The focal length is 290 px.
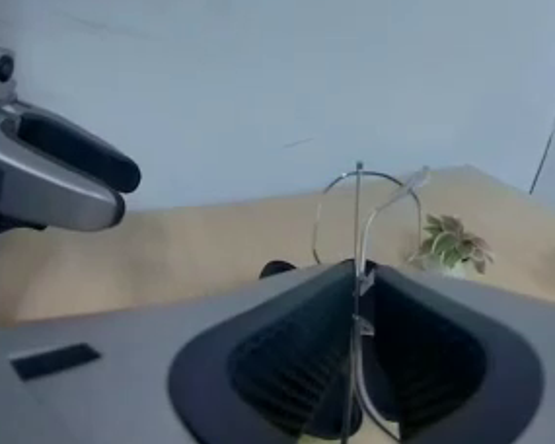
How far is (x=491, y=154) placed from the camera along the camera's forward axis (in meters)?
0.96

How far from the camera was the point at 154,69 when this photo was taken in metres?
0.38

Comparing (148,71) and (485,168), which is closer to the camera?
(148,71)

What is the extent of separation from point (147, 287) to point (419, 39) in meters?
0.67

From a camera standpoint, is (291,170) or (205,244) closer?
(205,244)

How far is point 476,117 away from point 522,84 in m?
0.42

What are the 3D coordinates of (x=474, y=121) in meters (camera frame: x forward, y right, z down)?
(0.781, 0.644, -0.300)

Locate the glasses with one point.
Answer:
[361,211]

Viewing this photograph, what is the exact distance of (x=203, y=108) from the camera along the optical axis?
0.43 metres

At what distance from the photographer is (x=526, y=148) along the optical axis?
3.810 ft

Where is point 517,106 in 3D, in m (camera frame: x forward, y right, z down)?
(0.889, 0.995, -0.427)

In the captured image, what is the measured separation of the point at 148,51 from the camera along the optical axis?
1.175 ft

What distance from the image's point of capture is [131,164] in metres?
0.22

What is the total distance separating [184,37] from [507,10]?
0.98 meters

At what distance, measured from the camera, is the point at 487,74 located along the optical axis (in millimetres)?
691

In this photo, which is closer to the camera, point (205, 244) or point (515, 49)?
point (205, 244)

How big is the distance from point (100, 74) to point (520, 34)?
125.7 centimetres

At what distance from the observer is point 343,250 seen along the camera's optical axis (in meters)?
0.40
